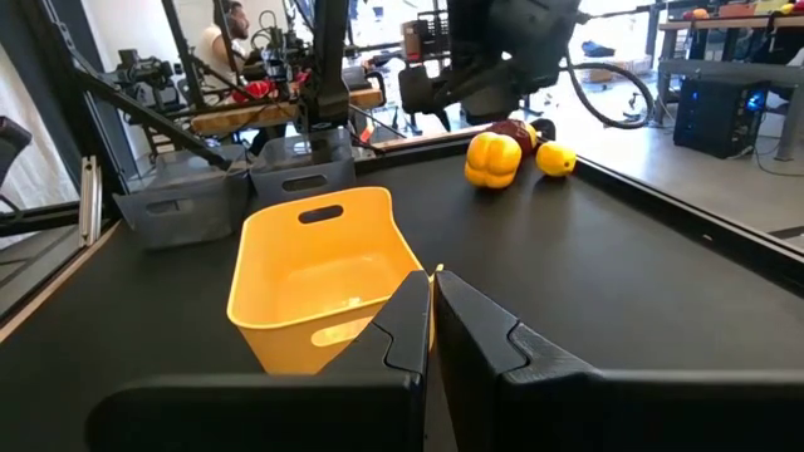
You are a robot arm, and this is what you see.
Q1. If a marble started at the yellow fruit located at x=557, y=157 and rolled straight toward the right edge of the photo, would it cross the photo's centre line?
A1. no

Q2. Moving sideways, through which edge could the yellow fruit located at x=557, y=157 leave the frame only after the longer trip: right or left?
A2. left

